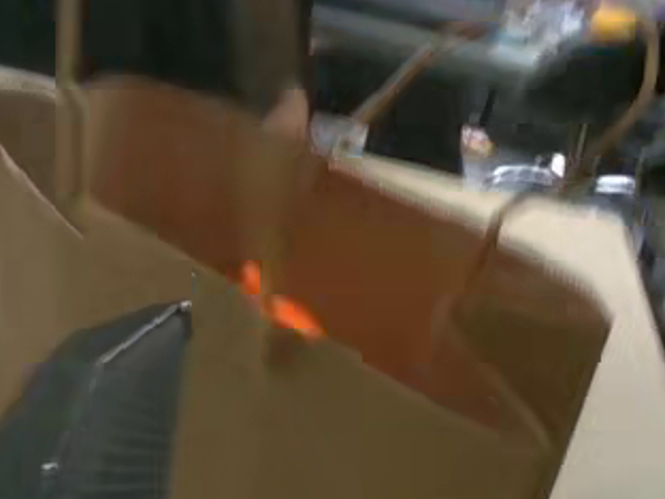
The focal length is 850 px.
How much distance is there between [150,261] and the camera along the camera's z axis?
21.5 cm

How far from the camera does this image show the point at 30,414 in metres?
0.070

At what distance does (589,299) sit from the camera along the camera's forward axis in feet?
0.675

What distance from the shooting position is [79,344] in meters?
0.082

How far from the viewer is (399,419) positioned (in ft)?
0.626

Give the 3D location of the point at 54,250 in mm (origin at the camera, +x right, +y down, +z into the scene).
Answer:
(-78, 0, 238)

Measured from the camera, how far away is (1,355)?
10.69 inches

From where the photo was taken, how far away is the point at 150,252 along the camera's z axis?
0.214 m

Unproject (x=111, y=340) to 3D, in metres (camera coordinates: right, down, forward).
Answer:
(-0.022, 0.009, 0.083)

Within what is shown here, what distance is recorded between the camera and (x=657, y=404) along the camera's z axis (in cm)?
49.5

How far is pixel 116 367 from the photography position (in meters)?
0.078

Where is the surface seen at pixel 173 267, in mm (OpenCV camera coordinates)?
(-39, 5, 211)

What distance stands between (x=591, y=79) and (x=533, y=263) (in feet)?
0.304
